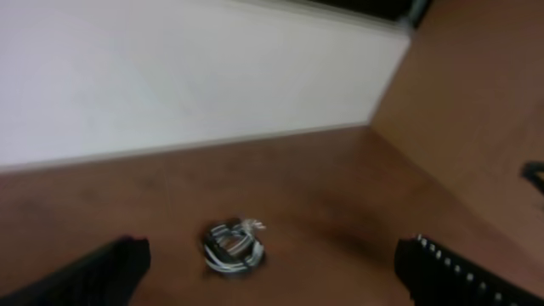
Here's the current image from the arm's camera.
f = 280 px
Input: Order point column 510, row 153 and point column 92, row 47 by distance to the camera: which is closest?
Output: Point column 92, row 47.
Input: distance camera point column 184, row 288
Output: Approximately 434 mm.
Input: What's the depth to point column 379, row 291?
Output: Approximately 547 mm.
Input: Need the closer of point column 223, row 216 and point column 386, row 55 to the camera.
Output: Point column 223, row 216.
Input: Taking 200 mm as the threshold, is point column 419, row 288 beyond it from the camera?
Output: No.
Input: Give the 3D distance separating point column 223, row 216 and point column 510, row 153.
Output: Approximately 813 mm.
